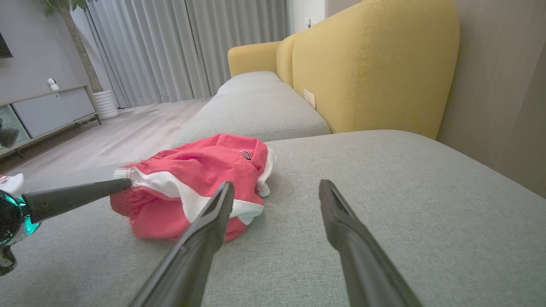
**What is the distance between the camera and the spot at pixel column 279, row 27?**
Close to 3.3 m.

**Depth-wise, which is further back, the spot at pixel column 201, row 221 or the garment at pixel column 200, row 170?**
The garment at pixel column 200, row 170 is farther.

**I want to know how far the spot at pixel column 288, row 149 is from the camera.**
0.4 m.

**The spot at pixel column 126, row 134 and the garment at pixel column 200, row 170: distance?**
~2.4 m

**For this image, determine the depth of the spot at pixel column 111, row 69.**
Around 3.4 m.

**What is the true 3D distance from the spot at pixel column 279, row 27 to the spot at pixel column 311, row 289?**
I get 4.0 m.

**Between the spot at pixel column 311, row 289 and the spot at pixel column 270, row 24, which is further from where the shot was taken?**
I think the spot at pixel column 270, row 24.

